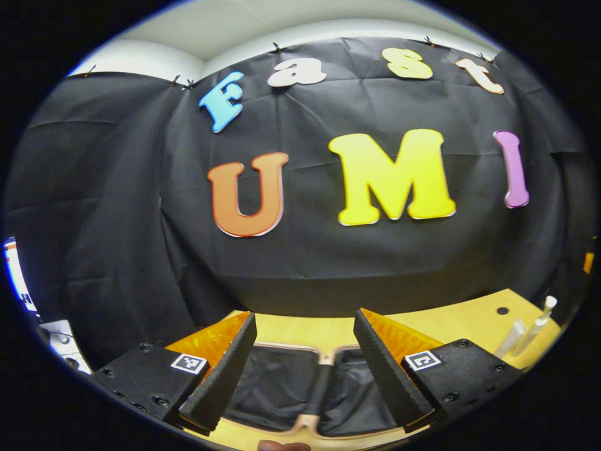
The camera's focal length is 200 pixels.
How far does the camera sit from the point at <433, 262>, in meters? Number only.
0.444
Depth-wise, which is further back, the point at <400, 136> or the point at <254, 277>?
point at <254, 277>
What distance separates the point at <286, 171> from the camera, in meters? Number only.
0.564
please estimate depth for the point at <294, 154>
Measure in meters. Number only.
0.554
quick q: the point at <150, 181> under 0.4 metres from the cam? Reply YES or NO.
NO
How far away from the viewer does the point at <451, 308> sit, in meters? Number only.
0.439
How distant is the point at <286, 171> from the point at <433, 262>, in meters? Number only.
0.511
